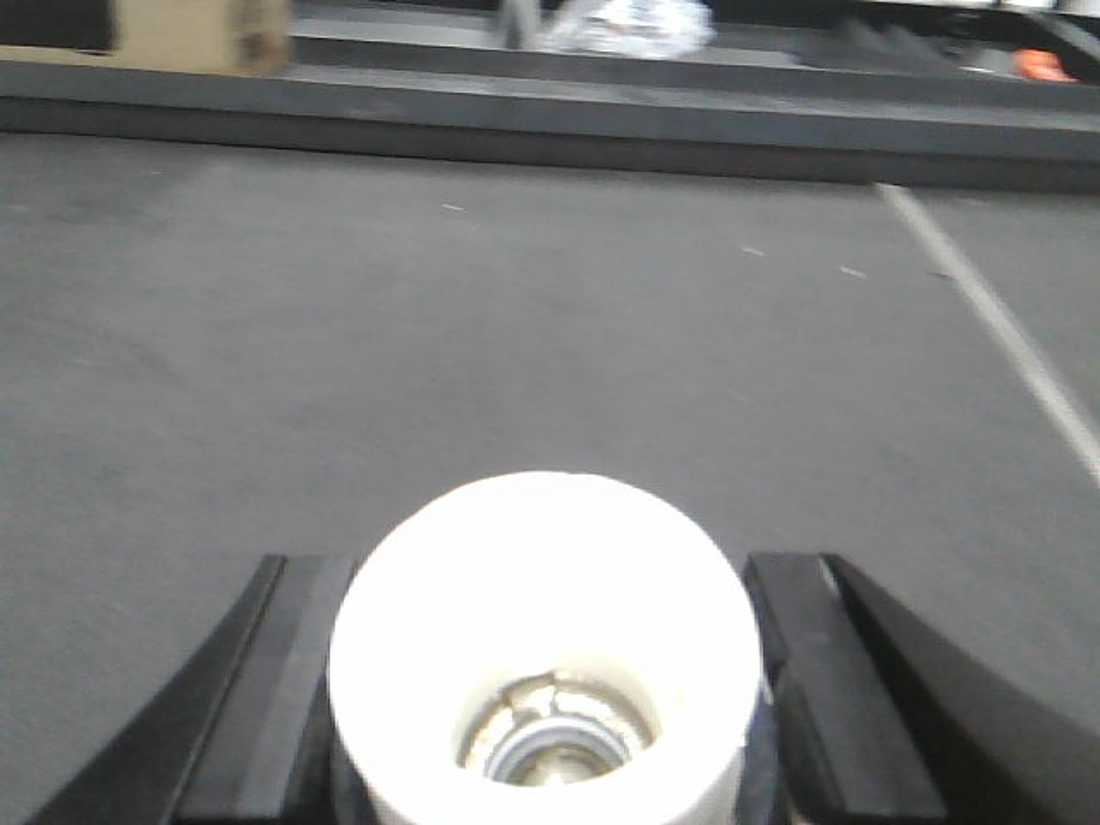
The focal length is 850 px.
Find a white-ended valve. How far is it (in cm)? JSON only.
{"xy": [543, 660], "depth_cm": 12.6}
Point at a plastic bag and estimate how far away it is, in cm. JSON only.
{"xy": [631, 38], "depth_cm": 155.5}
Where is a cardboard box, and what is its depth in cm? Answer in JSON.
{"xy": [174, 35], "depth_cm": 89.9}
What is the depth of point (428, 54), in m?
1.123
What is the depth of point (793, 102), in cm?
113.9
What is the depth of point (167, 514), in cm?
53.7
